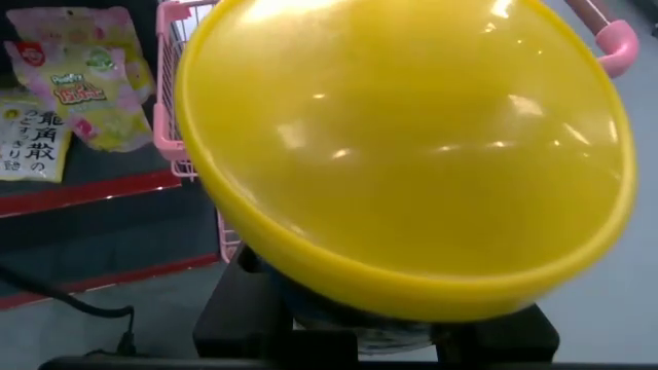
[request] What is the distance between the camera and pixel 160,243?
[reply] 38.5 inches
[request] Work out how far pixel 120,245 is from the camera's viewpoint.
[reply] 38.0 inches
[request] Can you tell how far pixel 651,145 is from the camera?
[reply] 63.4 inches
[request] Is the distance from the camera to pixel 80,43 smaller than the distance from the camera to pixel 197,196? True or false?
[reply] true
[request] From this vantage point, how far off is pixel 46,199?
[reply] 24.7 inches
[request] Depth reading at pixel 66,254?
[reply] 37.0 inches
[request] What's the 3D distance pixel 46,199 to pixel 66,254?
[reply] 16.0 inches
